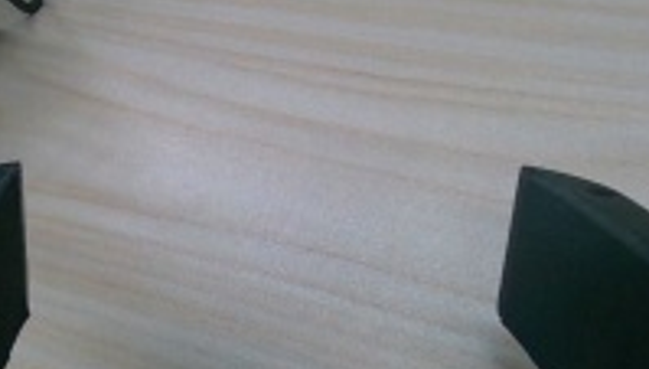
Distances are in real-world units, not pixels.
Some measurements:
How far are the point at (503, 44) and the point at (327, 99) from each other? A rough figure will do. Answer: Roughly 37 millimeters
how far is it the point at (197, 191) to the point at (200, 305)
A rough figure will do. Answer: Roughly 25 millimeters
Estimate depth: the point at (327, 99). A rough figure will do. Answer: Roughly 149 millimeters
